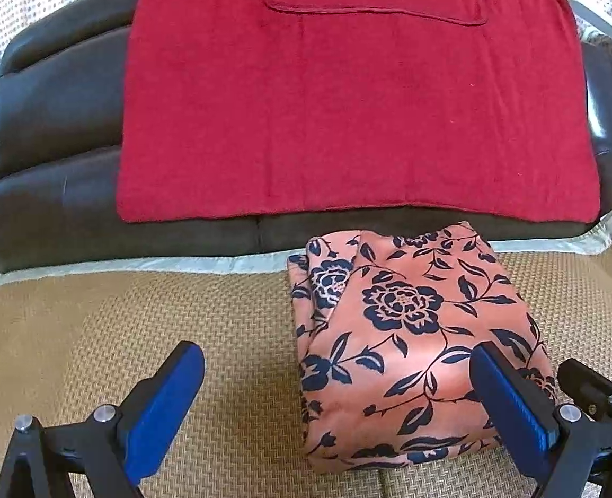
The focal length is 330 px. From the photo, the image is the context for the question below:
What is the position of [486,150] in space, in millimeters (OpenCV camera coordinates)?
(294, -163, 460)

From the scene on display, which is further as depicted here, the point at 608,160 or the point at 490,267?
the point at 608,160

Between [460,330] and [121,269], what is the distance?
0.521 m

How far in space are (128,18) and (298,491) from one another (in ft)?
2.357

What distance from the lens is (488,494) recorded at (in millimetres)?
196

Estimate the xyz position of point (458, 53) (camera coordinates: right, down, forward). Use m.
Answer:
(0.239, -0.318, 0.417)

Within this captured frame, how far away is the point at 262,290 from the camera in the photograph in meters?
0.436

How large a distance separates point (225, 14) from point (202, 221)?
1.094ft

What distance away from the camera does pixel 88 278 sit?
47.3cm

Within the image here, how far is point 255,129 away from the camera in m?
0.458

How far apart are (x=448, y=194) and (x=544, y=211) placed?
215 mm

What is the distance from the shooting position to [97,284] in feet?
1.515

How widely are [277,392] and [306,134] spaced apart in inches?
13.82

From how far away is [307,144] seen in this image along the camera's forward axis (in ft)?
1.537

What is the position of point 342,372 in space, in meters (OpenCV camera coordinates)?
(0.025, 0.090, 0.227)

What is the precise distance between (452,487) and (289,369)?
20.6 cm

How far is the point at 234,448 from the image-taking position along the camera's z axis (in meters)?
0.265

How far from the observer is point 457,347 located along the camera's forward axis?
22.0cm

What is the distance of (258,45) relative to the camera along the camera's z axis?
41.6 cm

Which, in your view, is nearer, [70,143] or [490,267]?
[490,267]
